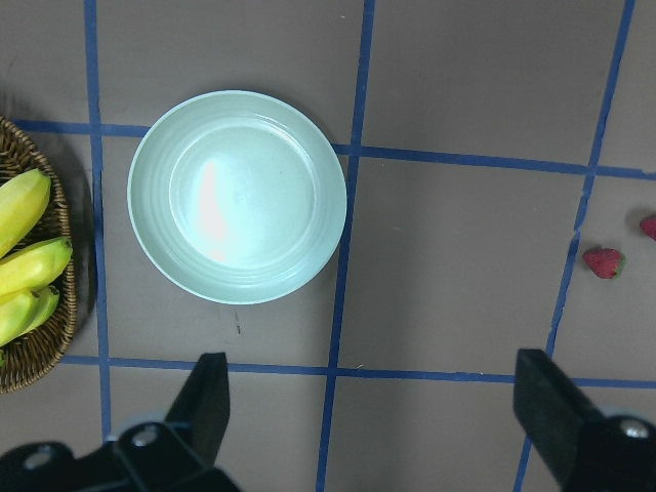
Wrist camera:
Is the gripper's right side, from the camera's view, the side facing the strawberry located at (605, 261)?
Answer:
Yes.
If you stood in front of the camera looking at it, would the strawberry located at (605, 261) be on your left?
Answer:
Yes.
